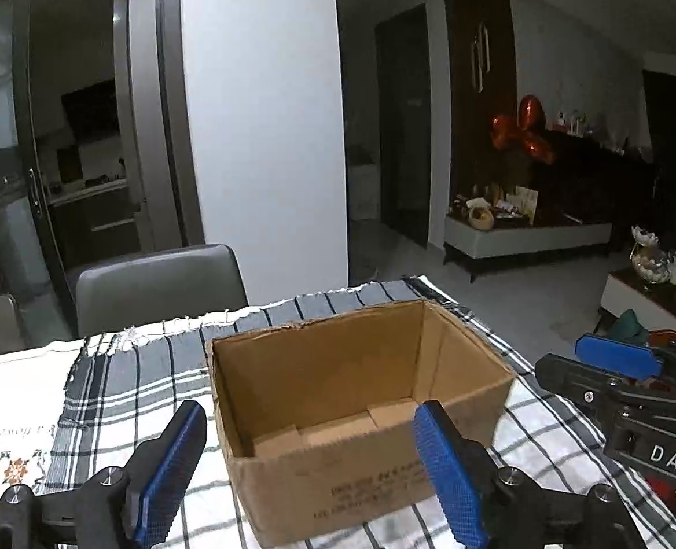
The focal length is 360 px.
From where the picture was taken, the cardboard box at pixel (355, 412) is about 16.0 inches away.
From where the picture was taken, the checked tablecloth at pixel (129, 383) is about 18.2 inches away.
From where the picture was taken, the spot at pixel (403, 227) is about 131.1 inches away.
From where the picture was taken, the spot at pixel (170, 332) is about 23.3 inches away.
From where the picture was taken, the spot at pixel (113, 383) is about 18.1 inches away.
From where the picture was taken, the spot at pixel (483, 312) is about 80.2 inches away.
